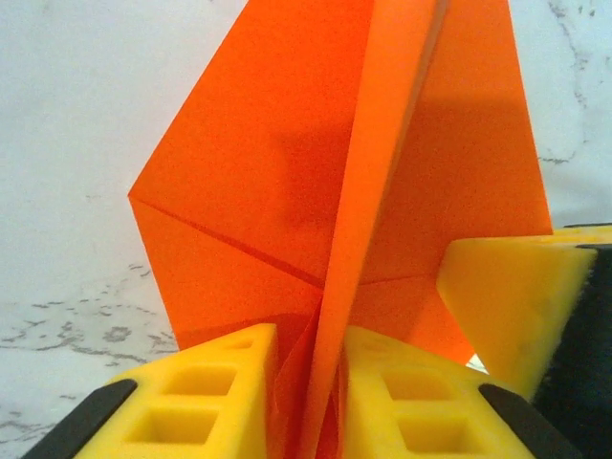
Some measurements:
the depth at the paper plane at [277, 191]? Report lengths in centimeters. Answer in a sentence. The depth of the paper plane at [277, 191] is 9.5 centimeters.
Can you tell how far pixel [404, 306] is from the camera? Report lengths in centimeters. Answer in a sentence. Measured from the camera, pixel [404, 306] is 9.7 centimeters away.
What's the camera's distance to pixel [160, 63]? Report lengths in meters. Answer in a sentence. The z-distance from the camera to pixel [160, 63] is 0.088 meters.
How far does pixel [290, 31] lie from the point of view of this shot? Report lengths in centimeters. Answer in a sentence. Relative to the camera, pixel [290, 31] sits at a depth of 9.0 centimeters.
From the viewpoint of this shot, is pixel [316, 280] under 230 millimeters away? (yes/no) yes
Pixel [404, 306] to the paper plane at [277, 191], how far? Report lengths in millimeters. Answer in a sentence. In the real scene, pixel [404, 306] and the paper plane at [277, 191] are separated by 44 millimeters, point to point.
